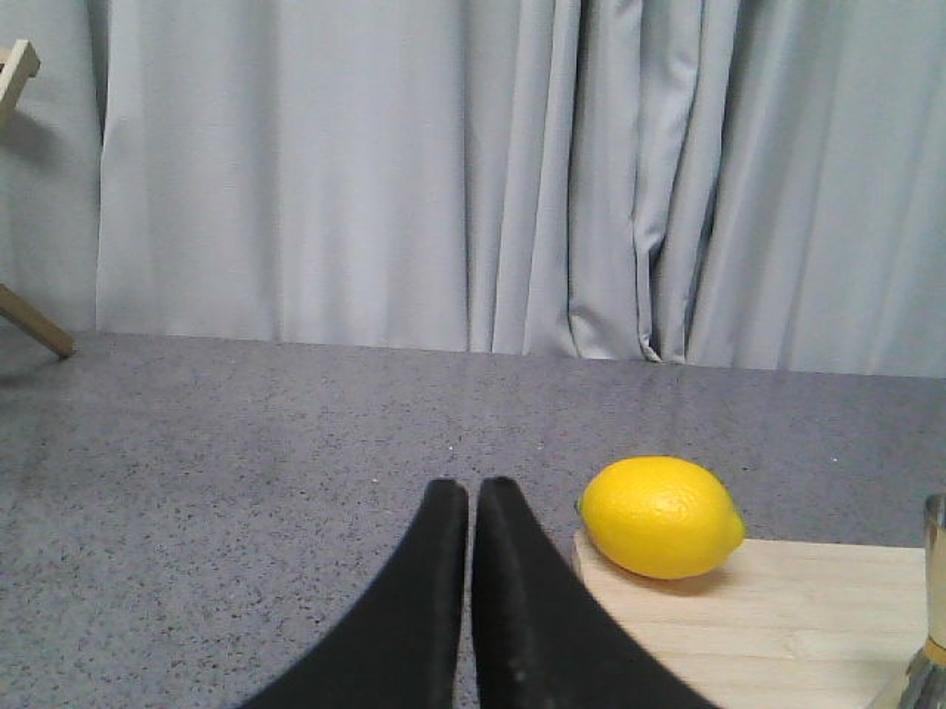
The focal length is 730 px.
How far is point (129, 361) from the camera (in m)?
0.68
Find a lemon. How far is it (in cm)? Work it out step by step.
Location: (658, 513)
Edge pixels: (599, 548), (722, 486)
Span in pixels = sqrt((722 - 599)^2 + (548 - 486)^2) = 138 px
Real span ≈ 7.7 cm
Depth = focal length * real span / span in pixels = 730 * 7.7 / 138 = 40.7 cm
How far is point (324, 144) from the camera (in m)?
0.70
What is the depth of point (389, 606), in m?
0.07
